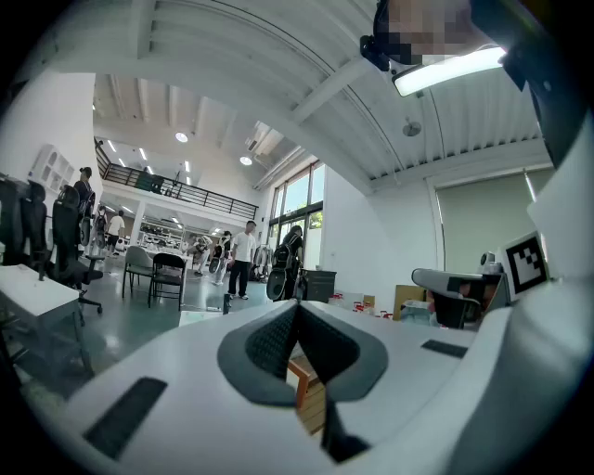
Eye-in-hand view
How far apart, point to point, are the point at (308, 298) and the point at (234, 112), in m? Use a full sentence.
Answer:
The vector from the point at (308, 298) to the point at (234, 112) has a length of 6.14 m.
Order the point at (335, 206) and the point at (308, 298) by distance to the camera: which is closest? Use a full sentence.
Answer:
Of the point at (335, 206) and the point at (308, 298), nearest the camera position is the point at (308, 298).
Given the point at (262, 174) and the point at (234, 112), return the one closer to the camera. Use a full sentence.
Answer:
Comparing how far the point at (262, 174) and the point at (234, 112) are from the camera, the nearer is the point at (234, 112).
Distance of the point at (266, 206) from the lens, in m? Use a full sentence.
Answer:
The range from the camera to the point at (266, 206) is 6.55 m.
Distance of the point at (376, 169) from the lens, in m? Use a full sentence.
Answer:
The point at (376, 169) appears at a camera distance of 2.18 m.
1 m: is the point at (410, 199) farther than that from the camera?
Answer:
yes
